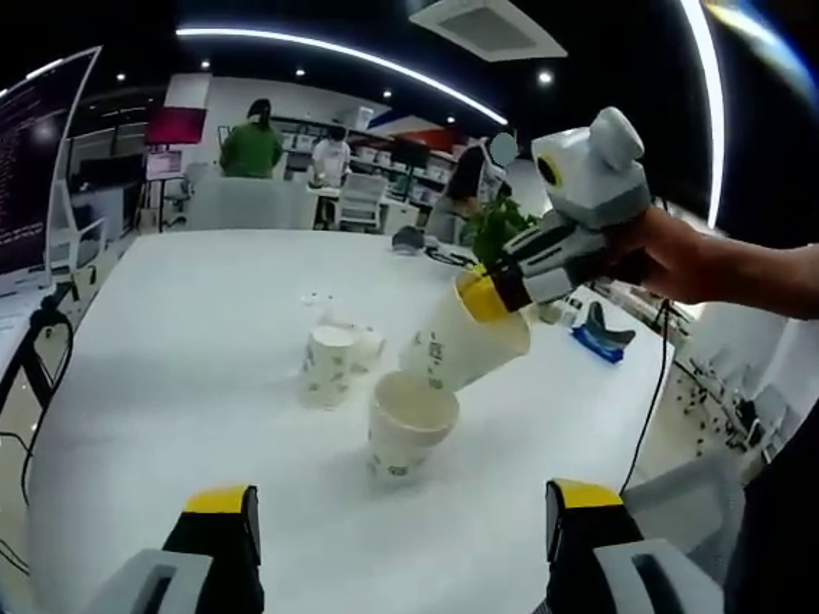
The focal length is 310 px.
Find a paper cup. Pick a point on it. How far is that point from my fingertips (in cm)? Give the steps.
Where the fingertips would meet: pixel (394, 463), depth ≈ 12.4 cm
Paper cup: pixel (454, 349), depth ≈ 20.8 cm
Forward = object depth - fingertip depth = 20.8 - 12.4 = 8.4 cm
Right of the fingertips ≈ 4.0 cm
Down from the fingertips ≈ -4.8 cm
Distance = √(forward² + right² + down²) = √(8.4² + 4.0² + (-4.8)²) = 10.5 cm
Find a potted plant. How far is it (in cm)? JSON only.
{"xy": [499, 219], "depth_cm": 78.7}
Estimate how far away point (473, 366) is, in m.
0.211
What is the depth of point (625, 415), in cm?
49.9
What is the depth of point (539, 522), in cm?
27.0
